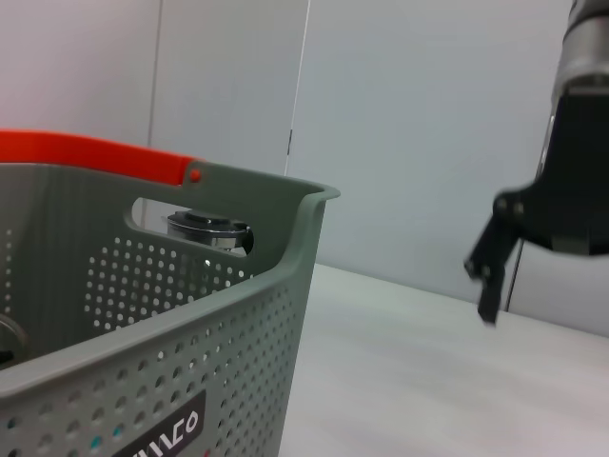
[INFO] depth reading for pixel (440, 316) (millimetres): 754
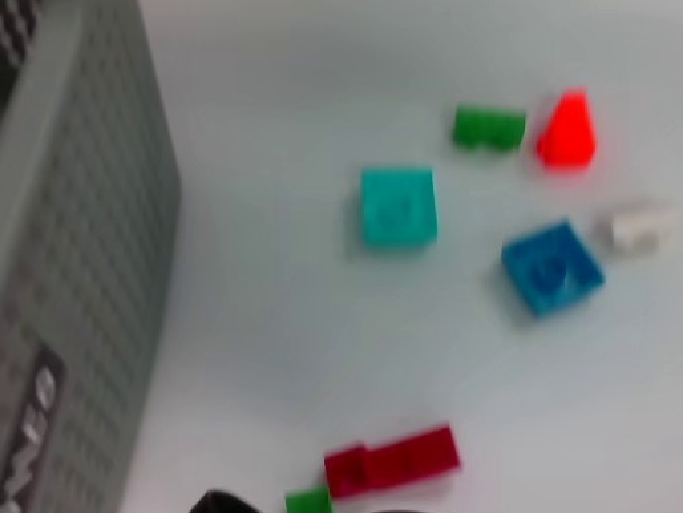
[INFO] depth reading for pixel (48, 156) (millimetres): 201
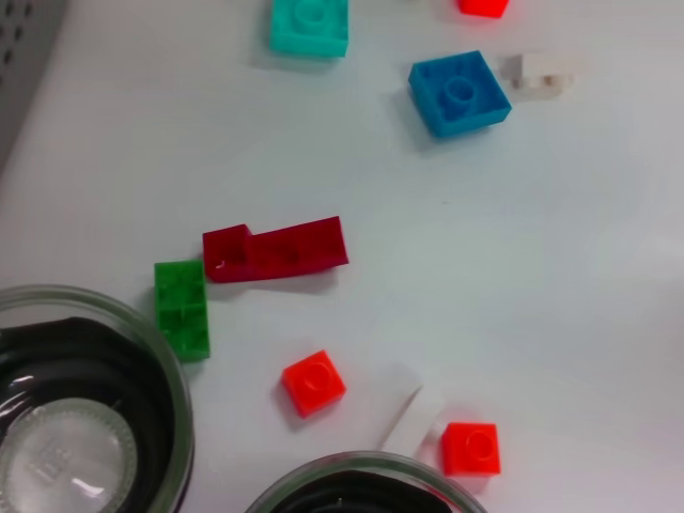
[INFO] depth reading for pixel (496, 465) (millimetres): 206
